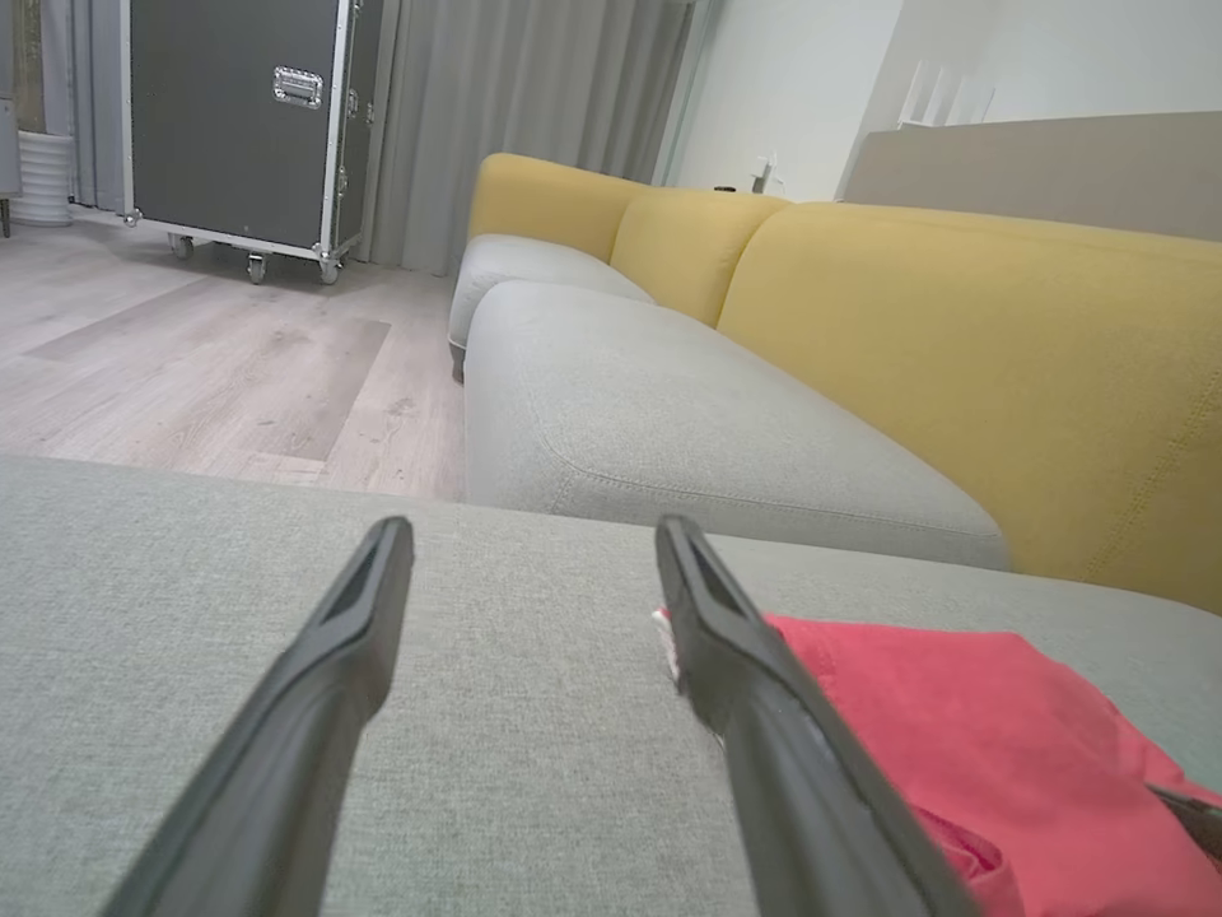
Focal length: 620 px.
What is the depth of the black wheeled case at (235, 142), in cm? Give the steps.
Real size ≈ 73.8 cm
Edges: (130, 142), (344, 142)
Size in pixels = 344 - 130 = 214 px
Depth = focal length · real size / size in pixels = 620 · 73.8 / 214 = 213.8 cm
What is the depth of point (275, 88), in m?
2.086
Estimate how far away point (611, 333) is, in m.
1.004
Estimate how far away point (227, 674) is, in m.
0.215
